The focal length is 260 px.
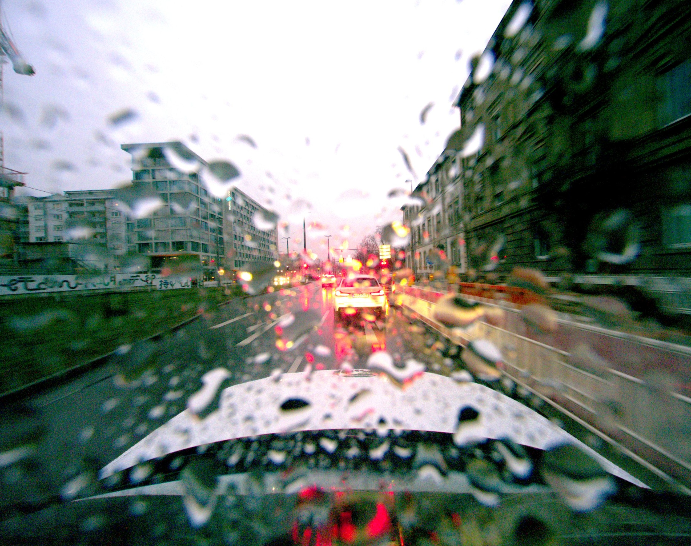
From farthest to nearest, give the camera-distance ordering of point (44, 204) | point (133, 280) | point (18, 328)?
point (44, 204) > point (133, 280) > point (18, 328)

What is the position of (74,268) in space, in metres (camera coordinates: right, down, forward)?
(-46.01, -0.46, 43.14)

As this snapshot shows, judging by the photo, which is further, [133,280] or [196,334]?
[133,280]

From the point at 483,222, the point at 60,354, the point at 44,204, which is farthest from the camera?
the point at 44,204

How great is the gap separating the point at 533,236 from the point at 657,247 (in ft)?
18.0

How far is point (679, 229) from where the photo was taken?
7.85m

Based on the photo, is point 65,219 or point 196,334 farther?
point 65,219

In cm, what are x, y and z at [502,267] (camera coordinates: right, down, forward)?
(953, -25, 1615)

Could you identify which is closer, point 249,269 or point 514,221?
point 514,221

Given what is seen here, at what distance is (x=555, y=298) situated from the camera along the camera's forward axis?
4.29 m

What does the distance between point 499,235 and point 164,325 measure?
18152 mm

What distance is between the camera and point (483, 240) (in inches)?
742

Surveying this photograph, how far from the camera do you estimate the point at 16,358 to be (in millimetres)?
4766

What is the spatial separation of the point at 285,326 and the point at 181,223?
72184 millimetres

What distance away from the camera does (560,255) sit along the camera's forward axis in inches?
456

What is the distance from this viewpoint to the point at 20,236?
34553 mm

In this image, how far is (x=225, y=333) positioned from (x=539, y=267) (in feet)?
46.7

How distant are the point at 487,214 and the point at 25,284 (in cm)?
4833

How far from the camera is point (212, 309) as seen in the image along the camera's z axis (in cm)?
1117

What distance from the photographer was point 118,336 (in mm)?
6217

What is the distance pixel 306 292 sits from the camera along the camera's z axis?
7859 millimetres

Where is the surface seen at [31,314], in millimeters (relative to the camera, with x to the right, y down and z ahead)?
(-17073, 2296, 13832)

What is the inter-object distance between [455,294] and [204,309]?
9.74m
